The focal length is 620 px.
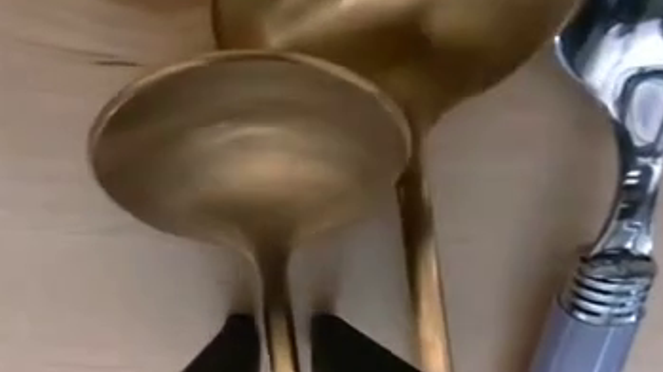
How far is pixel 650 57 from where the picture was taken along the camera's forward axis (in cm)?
7.8

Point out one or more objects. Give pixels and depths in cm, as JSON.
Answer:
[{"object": "bowl", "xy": [276, 312], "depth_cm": 8.8}, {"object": "gold spoon", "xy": [249, 141], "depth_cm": 7.2}]

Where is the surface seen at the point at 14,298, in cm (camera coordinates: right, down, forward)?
(-4.9, 1.7, 8.7)

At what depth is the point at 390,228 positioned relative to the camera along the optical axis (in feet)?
0.300

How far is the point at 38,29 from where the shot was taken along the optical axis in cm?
6.9

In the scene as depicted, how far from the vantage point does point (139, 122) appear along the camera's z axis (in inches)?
2.68

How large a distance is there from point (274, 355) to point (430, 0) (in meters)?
0.055

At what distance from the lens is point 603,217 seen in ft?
0.297

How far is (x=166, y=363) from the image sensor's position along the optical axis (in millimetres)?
98

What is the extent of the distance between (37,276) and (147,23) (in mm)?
42

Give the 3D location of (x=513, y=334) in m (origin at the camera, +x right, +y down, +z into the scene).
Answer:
(0.029, 0.024, 0.103)

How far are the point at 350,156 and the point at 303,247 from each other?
2.1 centimetres

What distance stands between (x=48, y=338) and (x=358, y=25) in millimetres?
67

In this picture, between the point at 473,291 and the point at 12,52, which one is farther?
the point at 473,291

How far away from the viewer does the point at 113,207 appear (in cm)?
8.2

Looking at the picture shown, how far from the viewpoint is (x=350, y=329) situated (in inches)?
3.85

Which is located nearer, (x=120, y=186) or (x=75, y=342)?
(x=120, y=186)
